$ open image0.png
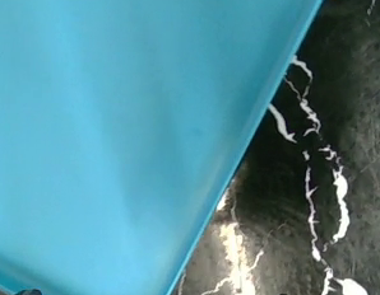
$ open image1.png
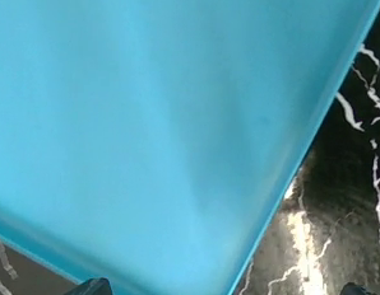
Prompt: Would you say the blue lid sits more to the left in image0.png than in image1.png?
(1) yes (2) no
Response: (1) yes

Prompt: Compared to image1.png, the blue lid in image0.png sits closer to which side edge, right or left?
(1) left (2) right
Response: (1) left

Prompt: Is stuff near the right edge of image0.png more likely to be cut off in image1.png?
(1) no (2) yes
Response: (2) yes

